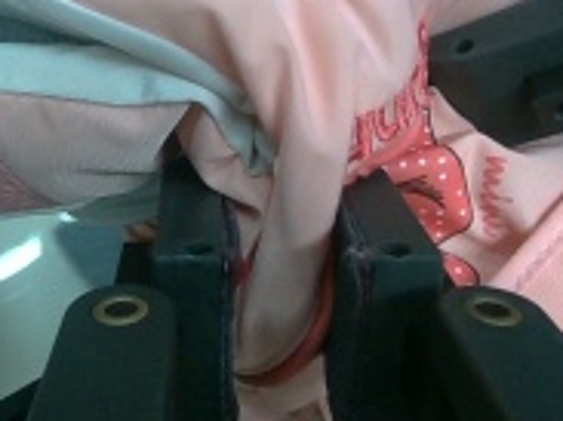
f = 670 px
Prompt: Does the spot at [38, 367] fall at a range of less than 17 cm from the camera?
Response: no

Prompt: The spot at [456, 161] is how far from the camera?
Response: 9.7 cm

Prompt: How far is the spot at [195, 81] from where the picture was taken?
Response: 8.2 cm

